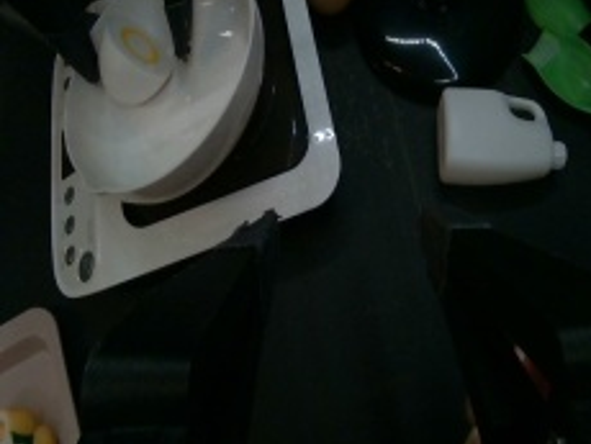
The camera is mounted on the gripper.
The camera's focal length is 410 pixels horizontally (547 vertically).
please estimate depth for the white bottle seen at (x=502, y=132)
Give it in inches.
9.5 in, roughly.
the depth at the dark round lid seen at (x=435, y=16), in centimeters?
27.8 cm.
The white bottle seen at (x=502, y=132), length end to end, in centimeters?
Looks like 6.6 cm.
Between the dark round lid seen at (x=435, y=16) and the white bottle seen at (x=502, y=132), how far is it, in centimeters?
Straight line: 7.9 cm.
